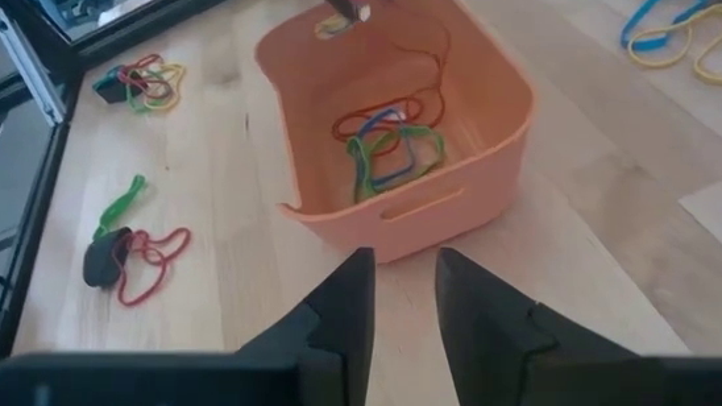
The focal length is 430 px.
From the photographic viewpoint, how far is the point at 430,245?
0.266m

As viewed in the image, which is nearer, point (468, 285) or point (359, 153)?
point (468, 285)

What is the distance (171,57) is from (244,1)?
12.3 cm

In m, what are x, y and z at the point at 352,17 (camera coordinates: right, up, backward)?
(-0.005, 0.113, -0.261)

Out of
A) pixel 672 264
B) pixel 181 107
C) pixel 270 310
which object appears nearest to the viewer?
pixel 672 264

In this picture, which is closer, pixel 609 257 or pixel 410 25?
pixel 609 257

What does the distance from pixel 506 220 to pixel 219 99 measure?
0.327 meters

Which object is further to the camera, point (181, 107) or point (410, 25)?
point (181, 107)

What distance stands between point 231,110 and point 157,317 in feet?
0.709

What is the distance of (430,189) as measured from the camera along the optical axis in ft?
0.686

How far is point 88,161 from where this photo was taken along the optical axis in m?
0.465

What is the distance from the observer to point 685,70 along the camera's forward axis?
28.3cm

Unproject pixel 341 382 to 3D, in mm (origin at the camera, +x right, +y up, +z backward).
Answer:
(-3, -26, -61)

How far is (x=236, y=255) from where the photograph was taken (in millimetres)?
316

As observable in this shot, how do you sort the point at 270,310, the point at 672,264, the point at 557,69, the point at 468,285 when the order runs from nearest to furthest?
1. the point at 468,285
2. the point at 672,264
3. the point at 270,310
4. the point at 557,69

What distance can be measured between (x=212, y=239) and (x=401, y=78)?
0.202m

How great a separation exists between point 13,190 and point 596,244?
22.57 inches

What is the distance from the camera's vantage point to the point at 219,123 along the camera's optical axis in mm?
426

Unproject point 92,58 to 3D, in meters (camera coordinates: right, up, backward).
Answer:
(-0.382, 0.205, -0.609)

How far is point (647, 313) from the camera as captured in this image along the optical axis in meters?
0.208

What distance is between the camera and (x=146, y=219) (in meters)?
0.375

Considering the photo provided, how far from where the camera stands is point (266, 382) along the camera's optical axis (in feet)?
0.114

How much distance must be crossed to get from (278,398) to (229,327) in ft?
0.877
